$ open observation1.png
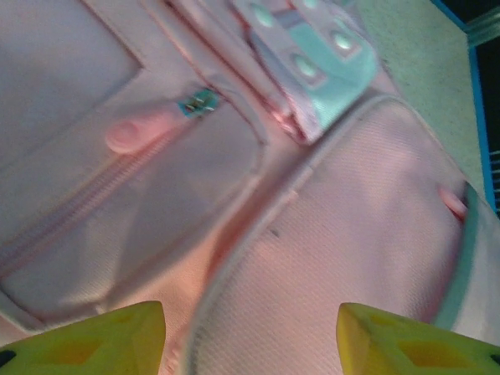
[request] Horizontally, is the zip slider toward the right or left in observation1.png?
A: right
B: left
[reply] B
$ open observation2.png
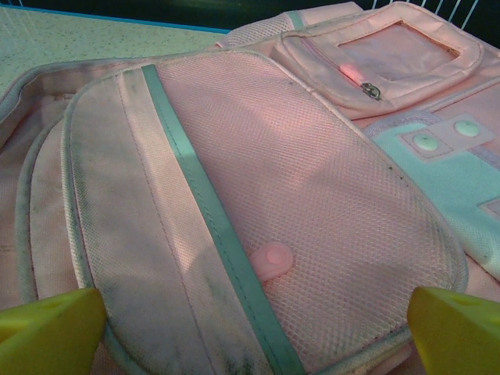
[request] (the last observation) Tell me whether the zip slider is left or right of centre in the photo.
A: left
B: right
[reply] B
